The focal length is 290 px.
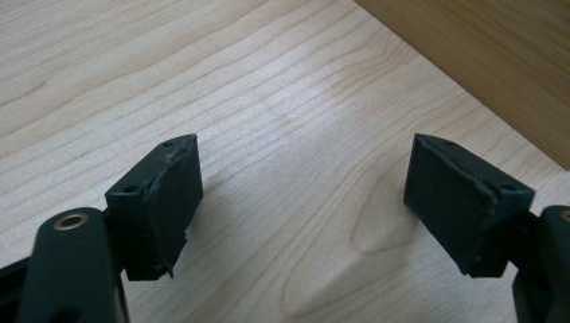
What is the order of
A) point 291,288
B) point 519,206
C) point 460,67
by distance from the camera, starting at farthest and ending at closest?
point 460,67
point 291,288
point 519,206

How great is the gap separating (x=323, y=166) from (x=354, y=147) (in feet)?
0.05

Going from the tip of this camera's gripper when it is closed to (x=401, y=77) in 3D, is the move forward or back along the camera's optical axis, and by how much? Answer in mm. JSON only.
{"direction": "forward", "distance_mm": 18}

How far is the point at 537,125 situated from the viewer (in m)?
0.11

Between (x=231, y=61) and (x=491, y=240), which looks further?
(x=231, y=61)

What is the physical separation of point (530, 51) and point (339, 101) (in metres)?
0.07

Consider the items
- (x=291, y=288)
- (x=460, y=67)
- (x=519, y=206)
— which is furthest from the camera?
(x=460, y=67)

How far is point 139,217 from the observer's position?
0.210 ft

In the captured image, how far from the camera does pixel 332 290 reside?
0.09 m

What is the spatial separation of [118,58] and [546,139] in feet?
0.57

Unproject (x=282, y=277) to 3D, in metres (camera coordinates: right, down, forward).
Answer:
(-0.001, 0.037, 0.092)

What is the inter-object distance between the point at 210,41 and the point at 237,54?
0.01 m

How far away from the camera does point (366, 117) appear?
117mm

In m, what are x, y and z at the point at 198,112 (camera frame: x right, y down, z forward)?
(-0.035, -0.020, 0.117)

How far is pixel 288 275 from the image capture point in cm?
9.3

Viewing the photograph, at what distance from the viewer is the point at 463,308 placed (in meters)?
0.09

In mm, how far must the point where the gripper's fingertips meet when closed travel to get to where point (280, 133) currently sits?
11

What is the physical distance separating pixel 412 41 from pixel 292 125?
0.07m

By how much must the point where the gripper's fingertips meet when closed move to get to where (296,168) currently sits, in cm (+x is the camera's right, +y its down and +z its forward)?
(-0.1, 0.7, 0.0)

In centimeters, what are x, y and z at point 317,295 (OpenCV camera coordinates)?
(1.0, 4.1, 9.0)

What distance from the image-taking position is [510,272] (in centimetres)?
8.9

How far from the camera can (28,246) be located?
9.5 centimetres

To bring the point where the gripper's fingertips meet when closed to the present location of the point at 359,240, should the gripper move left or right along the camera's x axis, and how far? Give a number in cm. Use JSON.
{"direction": "right", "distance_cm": 2.0}

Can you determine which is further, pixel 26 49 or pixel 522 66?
pixel 26 49

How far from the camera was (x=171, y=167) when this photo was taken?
0.07 m

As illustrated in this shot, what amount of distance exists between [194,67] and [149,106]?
2.6cm

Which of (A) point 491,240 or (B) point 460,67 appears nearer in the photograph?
(A) point 491,240
